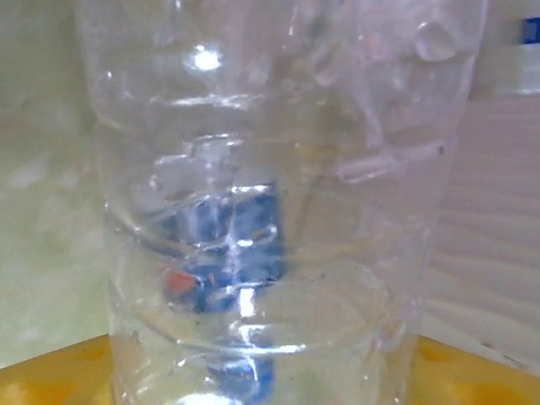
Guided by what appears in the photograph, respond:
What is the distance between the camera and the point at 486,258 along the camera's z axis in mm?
187

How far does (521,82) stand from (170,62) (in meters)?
0.42

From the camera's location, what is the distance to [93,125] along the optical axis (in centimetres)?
17.0

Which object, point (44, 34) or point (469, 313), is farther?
point (469, 313)

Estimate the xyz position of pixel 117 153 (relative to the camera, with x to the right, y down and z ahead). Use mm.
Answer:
(-63, -20, 180)

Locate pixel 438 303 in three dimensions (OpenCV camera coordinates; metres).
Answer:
(0.072, 0.043, 0.194)

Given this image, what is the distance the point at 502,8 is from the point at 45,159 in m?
0.42

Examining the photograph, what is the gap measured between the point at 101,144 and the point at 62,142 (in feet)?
0.05

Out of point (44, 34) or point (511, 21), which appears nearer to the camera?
point (44, 34)

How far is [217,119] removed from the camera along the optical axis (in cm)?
19.4

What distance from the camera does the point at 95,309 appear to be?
7.13 inches

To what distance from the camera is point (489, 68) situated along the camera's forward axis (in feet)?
1.35

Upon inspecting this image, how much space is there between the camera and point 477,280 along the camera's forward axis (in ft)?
0.61

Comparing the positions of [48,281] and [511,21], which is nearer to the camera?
[48,281]

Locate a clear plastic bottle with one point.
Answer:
(254, 205)

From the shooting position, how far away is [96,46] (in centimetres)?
17.0

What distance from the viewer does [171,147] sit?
0.19 m
